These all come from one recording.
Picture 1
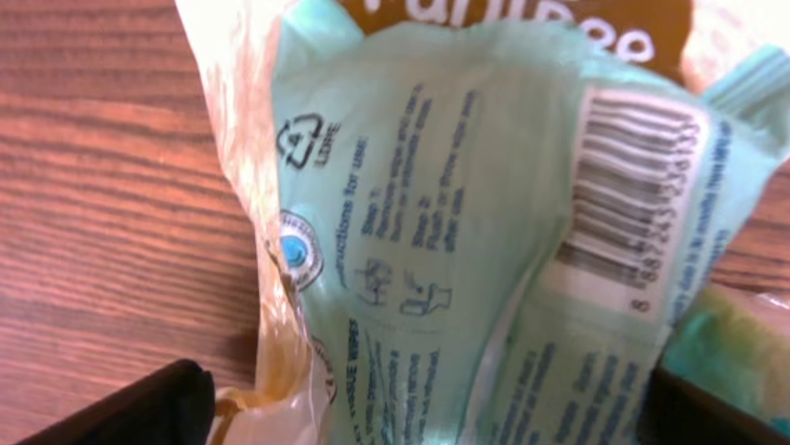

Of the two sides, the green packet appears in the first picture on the right.
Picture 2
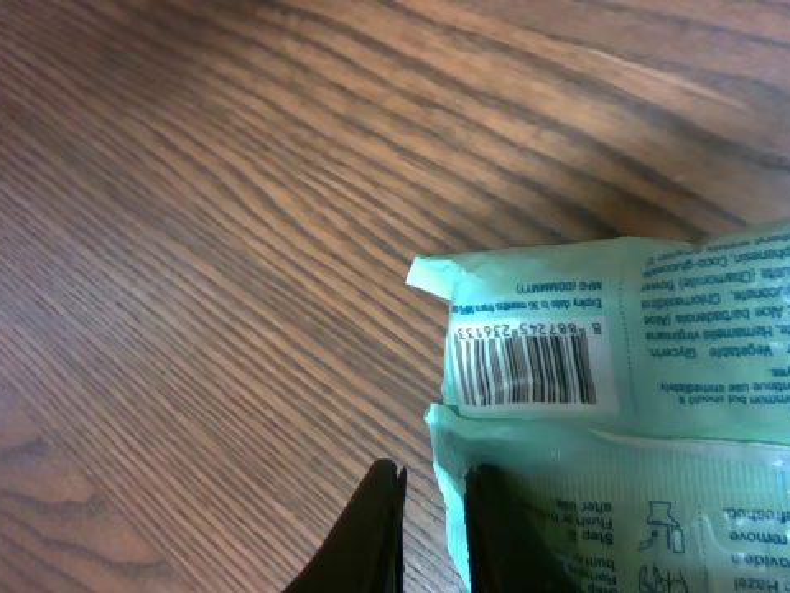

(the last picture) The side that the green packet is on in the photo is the right.
